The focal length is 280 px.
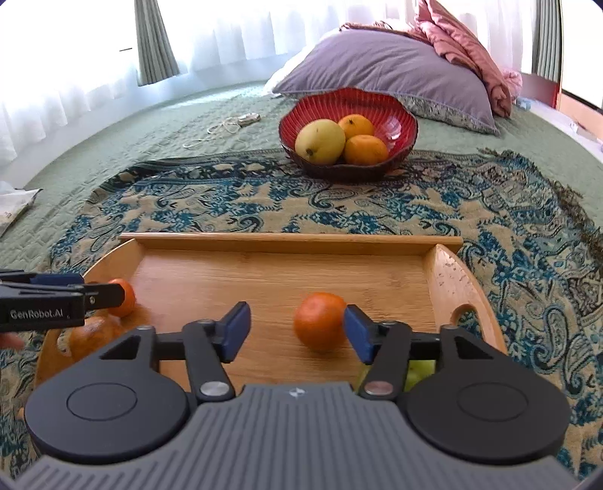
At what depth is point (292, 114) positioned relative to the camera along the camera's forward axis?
446mm

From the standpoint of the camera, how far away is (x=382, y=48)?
0.660m

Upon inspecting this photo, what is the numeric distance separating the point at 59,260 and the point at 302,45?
1.416 meters

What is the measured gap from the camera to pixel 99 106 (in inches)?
39.92

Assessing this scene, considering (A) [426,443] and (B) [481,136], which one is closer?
(A) [426,443]

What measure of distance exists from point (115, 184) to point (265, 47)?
120.9 cm

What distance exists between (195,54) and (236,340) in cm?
173.0

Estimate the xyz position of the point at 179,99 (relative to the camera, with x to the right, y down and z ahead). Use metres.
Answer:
(-0.683, -0.806, 1.366)

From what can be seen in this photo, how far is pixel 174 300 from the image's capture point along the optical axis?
0.235 m

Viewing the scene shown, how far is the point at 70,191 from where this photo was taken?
52.9 cm

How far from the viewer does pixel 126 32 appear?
1.041 m

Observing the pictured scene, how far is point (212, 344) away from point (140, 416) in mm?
40

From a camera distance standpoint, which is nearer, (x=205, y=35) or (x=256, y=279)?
(x=256, y=279)

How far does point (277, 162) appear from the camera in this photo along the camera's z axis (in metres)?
0.434

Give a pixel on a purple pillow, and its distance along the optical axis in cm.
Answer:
(384, 64), 64.2 cm

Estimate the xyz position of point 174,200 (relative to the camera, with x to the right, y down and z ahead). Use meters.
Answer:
(-0.180, -0.057, 0.380)

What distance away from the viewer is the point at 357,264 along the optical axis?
0.249 metres

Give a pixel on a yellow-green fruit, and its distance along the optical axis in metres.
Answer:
[319, 140], 0.369 metres

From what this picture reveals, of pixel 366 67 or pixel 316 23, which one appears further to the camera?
pixel 316 23
